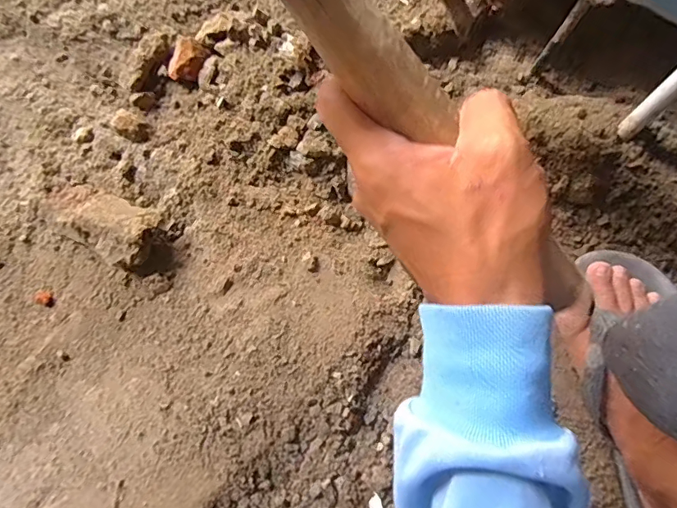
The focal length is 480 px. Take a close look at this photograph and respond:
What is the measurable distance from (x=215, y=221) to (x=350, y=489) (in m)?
0.28

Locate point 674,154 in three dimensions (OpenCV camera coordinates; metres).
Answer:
(0.328, -0.097, 0.470)

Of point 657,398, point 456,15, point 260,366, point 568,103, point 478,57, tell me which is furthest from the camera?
point 478,57

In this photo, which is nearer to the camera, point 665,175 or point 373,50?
point 373,50

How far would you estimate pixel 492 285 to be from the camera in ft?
0.64

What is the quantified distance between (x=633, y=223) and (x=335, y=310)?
12.10 inches

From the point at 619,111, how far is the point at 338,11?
1.313ft

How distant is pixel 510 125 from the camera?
196mm

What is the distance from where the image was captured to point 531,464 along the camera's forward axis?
0.18 m

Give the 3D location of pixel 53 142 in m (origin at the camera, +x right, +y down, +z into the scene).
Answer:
(-0.293, -0.114, 0.496)

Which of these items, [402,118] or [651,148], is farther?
[651,148]

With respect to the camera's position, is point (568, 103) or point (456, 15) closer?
point (456, 15)

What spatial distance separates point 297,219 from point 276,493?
0.25m

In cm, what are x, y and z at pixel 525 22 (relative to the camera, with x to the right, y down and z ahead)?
(20.3, -25.1, 52.2)

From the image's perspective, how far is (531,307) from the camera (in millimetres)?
194

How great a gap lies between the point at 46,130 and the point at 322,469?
0.43 m

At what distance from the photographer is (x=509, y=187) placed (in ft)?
0.62

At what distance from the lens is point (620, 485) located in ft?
1.42

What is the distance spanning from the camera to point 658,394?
0.29 metres

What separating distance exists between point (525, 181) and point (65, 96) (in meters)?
0.51

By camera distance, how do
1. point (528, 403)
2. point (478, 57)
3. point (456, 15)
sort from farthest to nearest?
point (478, 57), point (456, 15), point (528, 403)

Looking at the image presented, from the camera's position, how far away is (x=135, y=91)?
52.3 cm

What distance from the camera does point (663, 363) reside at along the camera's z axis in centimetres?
28.1
